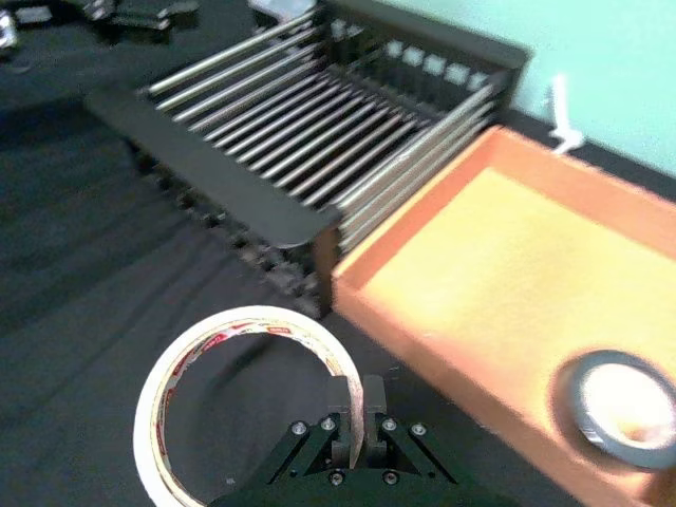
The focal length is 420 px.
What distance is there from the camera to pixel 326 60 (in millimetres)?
438

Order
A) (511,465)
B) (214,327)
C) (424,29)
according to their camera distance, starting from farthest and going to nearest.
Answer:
(424,29) > (511,465) > (214,327)

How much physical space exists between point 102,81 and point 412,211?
1.332ft

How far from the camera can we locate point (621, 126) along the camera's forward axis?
375 millimetres

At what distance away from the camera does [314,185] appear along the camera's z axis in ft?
1.123

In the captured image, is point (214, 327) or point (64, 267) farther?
point (64, 267)

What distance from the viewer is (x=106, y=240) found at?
321 mm

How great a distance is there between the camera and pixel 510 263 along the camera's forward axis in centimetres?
29.9

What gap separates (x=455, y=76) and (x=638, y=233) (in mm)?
235

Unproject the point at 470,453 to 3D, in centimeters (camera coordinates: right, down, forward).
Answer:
(7.0, 10.5, 22.3)

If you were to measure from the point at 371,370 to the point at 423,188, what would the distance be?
13.0 centimetres

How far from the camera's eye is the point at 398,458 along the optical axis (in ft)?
0.481

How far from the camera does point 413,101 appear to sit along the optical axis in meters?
0.398

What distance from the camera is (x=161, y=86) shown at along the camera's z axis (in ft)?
1.044

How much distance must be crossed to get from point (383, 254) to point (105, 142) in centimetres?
30.2

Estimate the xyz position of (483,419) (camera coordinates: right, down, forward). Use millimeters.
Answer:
(79, 89, 229)

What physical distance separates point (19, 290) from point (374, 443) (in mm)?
283

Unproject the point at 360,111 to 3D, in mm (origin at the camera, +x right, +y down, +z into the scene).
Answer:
(19, -143, 399)

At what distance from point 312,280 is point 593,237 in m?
0.222

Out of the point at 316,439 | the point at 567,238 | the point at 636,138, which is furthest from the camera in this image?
the point at 636,138

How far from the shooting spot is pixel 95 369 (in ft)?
0.839

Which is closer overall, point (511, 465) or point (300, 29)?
point (511, 465)

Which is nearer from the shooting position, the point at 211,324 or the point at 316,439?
the point at 316,439
